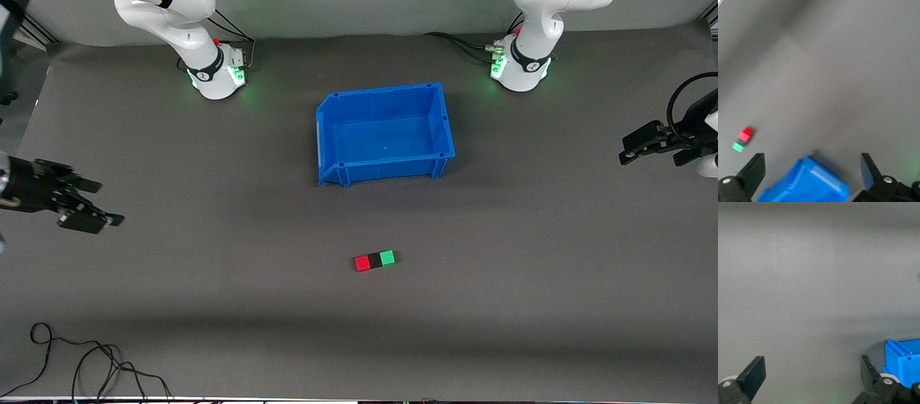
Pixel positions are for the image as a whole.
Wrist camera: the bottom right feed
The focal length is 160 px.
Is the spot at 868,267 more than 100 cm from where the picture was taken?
no
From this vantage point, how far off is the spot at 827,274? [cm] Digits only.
59.8
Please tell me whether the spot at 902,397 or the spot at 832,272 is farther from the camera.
spot at 832,272
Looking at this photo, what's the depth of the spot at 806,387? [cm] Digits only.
66.9
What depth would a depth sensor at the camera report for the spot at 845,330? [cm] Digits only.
63.2
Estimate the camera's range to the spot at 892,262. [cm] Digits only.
59.3
